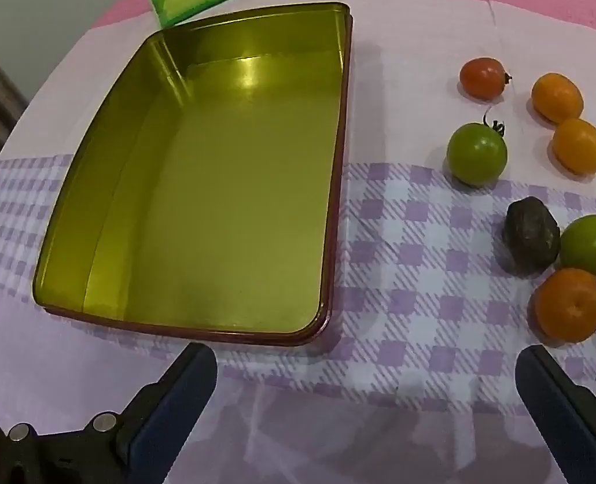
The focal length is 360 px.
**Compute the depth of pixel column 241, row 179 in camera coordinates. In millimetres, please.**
223 millimetres.

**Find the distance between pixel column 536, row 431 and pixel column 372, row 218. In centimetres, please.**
14.7 centimetres or so.

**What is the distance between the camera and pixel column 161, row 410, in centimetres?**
Its depth is about 7.7 centimetres.

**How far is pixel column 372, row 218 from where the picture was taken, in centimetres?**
About 19.4 centimetres from the camera.

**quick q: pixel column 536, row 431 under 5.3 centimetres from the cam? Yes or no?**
No

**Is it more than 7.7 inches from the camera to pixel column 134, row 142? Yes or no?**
Yes

